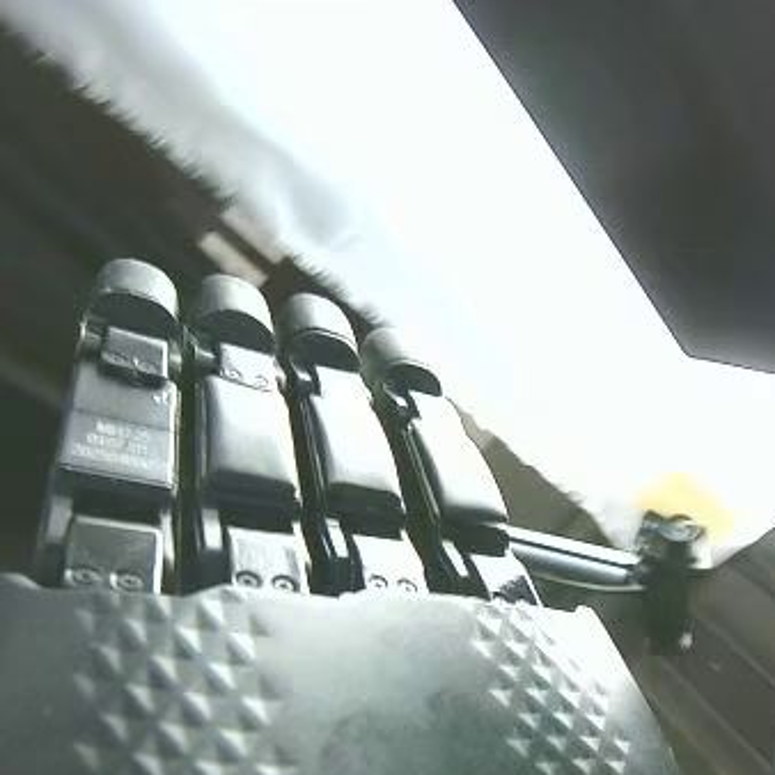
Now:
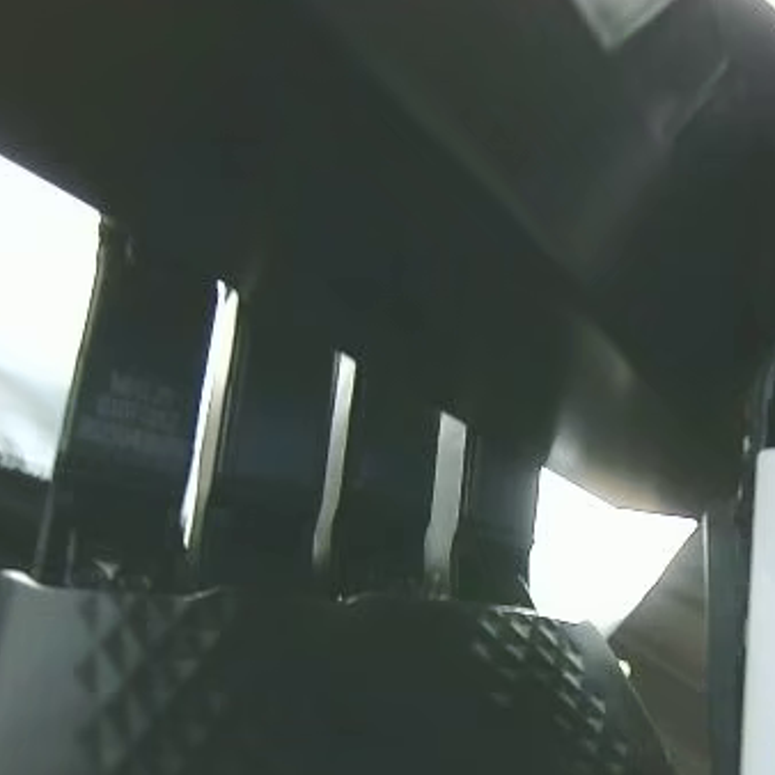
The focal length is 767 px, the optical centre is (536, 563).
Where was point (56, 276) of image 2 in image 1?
[339, 80]
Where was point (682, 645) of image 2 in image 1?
out of view
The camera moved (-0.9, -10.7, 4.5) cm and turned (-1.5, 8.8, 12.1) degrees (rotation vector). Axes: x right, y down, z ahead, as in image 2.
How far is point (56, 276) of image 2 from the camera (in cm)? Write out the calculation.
Same point in image 1: (339, 80)
Lens distortion: too large to triangulate
Depth by eye: about 31.8 cm
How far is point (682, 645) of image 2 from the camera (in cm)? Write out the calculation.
Same point in image 1: out of view, so can't triangulate
Depth by eye: about 194.1 cm
